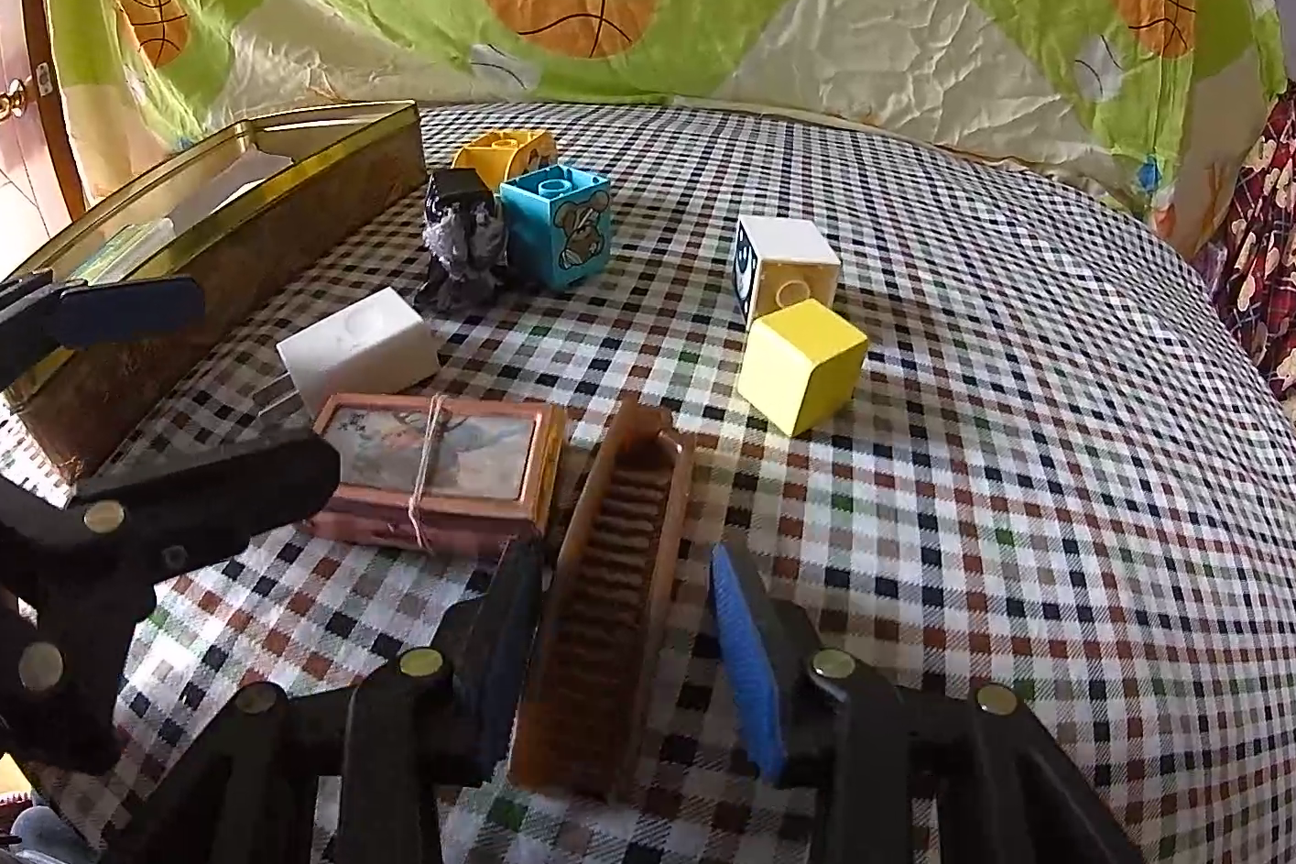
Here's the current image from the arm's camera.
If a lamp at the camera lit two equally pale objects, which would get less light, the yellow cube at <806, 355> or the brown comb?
the yellow cube

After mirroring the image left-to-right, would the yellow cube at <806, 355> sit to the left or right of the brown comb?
left

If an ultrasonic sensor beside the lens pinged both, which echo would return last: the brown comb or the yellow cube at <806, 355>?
the yellow cube

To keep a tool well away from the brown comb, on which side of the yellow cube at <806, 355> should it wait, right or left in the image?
right

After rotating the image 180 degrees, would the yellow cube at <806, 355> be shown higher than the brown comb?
no

